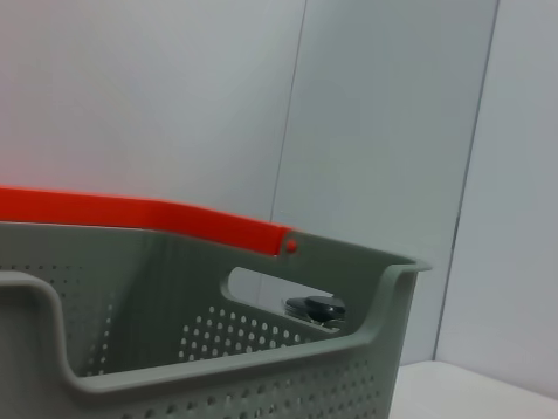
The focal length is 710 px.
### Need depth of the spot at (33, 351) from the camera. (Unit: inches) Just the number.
8.8

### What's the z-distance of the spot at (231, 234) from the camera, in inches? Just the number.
21.5

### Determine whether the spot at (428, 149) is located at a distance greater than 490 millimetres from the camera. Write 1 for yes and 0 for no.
1

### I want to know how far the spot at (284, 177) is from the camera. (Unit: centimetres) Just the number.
70.7

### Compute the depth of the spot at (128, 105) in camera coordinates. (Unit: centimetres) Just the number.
55.7

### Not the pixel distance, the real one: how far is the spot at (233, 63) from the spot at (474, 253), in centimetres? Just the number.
50.3

